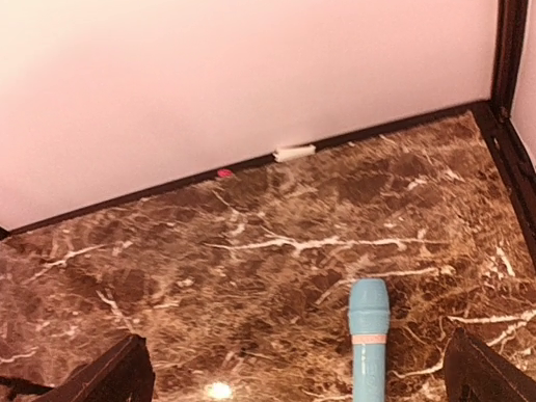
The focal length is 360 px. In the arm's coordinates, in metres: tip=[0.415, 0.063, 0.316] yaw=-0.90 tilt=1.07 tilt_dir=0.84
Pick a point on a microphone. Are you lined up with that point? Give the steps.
Microphone: at (368, 297)
Spot straight below the gripper: (382, 379)
Offset right in the picture ≈ -0.008 m
Offset up in the picture ≈ 0.087 m
Picture right, in the arm's axes = (cos(yaw), sin(yaw)) = (cos(-0.90), sin(-0.90)) = (0.622, -0.783)
Picture up, in the arm's axes = (-sin(yaw), cos(yaw)) = (0.783, 0.622)
Move = offset right × picture right + offset up × picture up = -0.008 × (0.622, -0.783) + 0.087 × (0.783, 0.622) = (0.063, 0.060) m
Goal = tip + move = (0.415, 0.063) + (0.063, 0.060) = (0.478, 0.123) m
Length of the move = √(0.063² + 0.060²) = 0.087 m
Lined up (within 0.02 m)? 0.087 ≥ 0.02, so no
